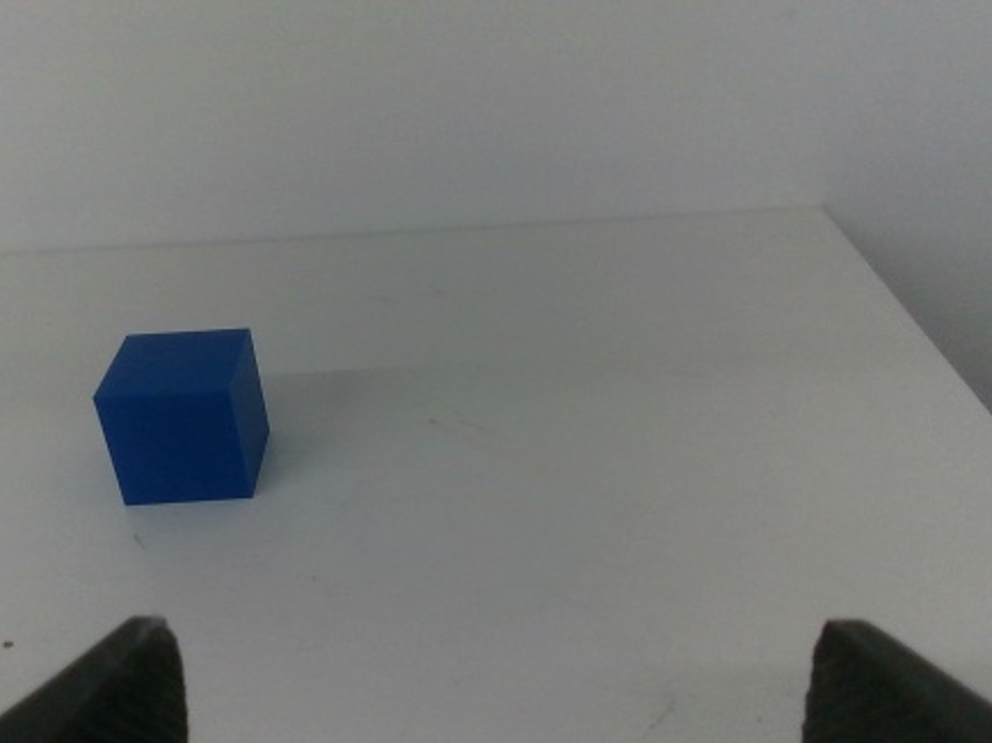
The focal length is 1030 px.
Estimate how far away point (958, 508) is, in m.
0.38
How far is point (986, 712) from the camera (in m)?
0.09
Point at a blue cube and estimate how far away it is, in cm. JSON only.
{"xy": [181, 403], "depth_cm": 38.5}
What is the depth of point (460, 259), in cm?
59.9
